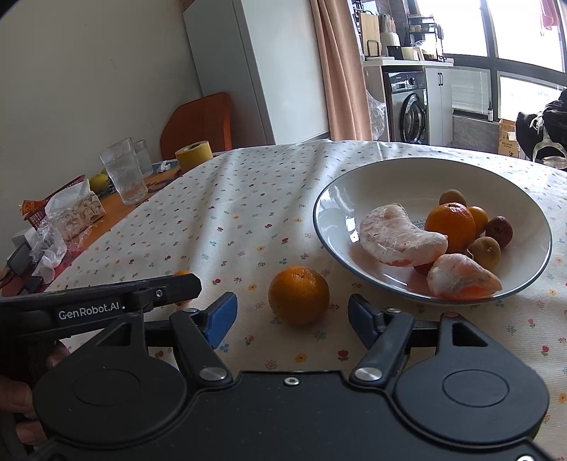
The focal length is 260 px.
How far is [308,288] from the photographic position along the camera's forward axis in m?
0.16

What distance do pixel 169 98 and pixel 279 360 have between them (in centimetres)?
138.7

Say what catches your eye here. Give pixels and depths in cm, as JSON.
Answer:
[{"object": "white bowl", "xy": [431, 170], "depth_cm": 25.6}, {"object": "loose mandarin", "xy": [298, 295], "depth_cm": 15.5}, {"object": "flowered cloth", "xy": [248, 199], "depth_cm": 34.7}]

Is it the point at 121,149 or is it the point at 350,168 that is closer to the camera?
the point at 350,168

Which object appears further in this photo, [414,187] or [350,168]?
[350,168]

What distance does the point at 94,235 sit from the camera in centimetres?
37.5

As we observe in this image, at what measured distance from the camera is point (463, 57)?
1694 mm

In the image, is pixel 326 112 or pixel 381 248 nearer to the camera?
pixel 381 248

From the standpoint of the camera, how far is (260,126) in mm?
1001

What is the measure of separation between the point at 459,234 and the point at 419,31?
2804 millimetres

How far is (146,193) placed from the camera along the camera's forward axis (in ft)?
1.60

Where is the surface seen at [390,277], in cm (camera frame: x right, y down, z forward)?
(7.1, 3.1, 17.7)

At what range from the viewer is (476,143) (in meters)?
2.00

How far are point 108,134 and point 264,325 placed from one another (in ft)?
4.23

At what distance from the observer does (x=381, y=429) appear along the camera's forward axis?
0.125ft

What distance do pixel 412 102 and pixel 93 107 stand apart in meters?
1.90

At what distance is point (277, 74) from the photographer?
2.964 feet

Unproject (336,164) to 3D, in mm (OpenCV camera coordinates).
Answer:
(68, -105, 383)
